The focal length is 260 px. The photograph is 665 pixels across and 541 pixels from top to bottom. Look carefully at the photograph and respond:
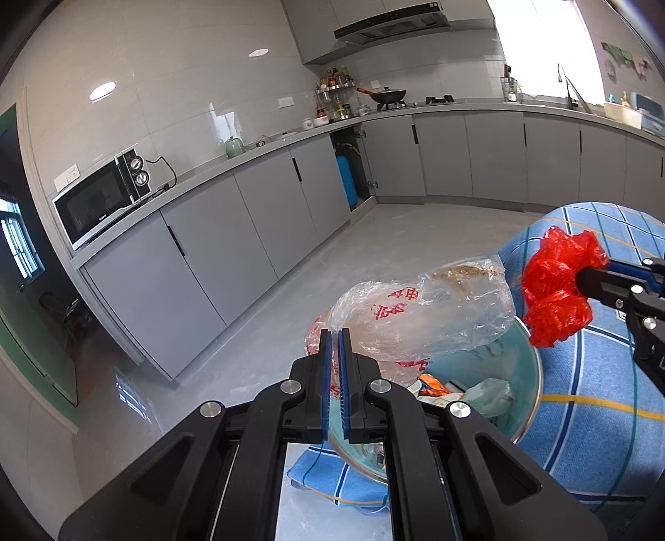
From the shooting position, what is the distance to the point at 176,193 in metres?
0.852

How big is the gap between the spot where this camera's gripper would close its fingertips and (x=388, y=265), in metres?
1.316

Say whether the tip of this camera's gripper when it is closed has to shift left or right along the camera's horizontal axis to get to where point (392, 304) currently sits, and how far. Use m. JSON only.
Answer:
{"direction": "right", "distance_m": 0.028}

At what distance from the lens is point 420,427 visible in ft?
0.185

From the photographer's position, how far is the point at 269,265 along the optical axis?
1.350 meters

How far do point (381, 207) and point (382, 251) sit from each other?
27.82 inches

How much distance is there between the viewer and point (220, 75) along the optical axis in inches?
51.53

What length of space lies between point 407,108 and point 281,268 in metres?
1.415

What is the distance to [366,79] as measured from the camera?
6.423ft

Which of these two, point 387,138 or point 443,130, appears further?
point 387,138

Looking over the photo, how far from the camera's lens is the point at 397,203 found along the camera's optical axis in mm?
2072

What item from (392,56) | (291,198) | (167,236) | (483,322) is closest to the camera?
(483,322)

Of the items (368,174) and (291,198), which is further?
(368,174)

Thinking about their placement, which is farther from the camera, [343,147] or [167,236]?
[343,147]

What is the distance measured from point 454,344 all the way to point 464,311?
17mm

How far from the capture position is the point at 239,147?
4.914 feet

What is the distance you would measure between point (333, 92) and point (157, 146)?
5.744 ft

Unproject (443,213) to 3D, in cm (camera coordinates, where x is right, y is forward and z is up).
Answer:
(81.8, 174.9, 44.7)

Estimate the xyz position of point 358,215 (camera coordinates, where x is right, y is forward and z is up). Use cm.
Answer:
(20.1, 198.8, 45.6)

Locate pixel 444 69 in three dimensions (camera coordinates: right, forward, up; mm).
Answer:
(957, 1516, 1740)

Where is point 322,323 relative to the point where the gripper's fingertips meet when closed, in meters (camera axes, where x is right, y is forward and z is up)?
(-0.005, -0.006, 0.010)

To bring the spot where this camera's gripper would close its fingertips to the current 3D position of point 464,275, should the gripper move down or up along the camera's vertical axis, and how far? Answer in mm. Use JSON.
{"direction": "up", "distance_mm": 34}

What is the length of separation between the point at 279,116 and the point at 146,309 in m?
1.780

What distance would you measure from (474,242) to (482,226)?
223mm

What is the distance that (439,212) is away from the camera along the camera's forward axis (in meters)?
1.779

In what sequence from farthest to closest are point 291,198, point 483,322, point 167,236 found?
point 291,198 → point 167,236 → point 483,322

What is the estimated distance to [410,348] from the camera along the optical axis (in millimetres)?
112
